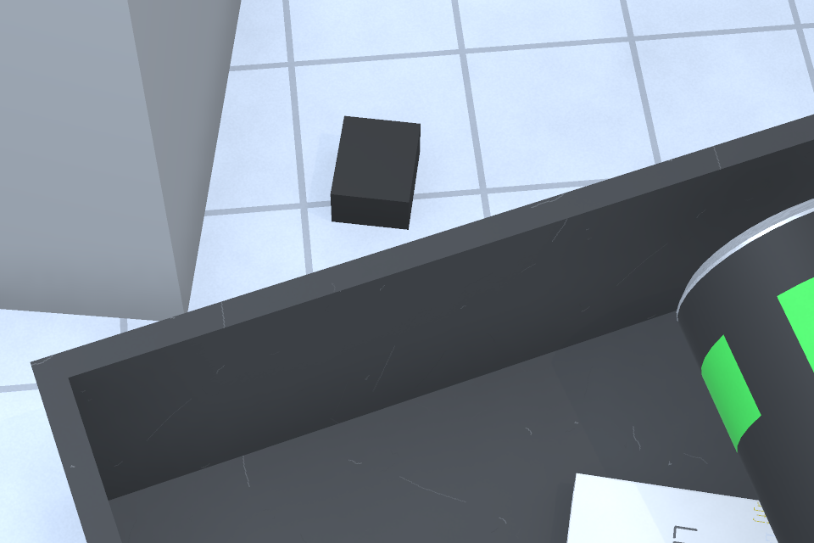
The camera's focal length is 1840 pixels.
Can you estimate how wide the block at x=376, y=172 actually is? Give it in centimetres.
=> ~2.5 centimeters
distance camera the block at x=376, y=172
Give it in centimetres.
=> ~57.0 centimeters
